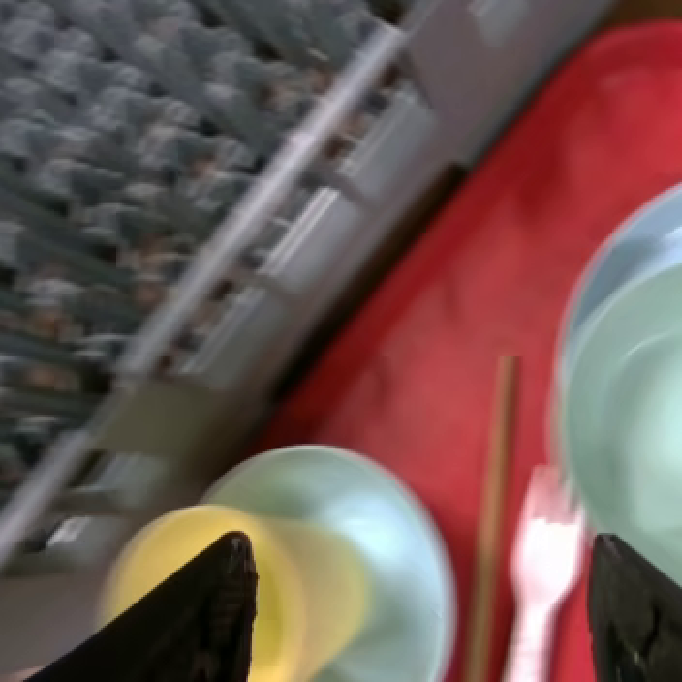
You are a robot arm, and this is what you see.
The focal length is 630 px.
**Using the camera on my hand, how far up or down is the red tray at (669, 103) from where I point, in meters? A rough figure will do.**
Up by 0.05 meters

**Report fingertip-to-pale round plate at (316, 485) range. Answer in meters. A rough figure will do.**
About 0.19 meters

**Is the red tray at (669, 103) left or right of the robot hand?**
Right

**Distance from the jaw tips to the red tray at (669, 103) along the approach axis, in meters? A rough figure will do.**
About 0.24 meters

